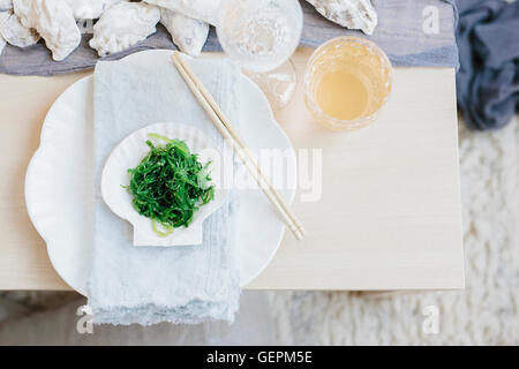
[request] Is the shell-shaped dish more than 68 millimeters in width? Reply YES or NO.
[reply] YES
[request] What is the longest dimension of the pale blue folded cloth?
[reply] 260 millimeters
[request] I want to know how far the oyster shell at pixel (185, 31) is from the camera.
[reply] 798 millimeters
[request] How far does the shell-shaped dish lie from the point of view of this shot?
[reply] 763 millimeters
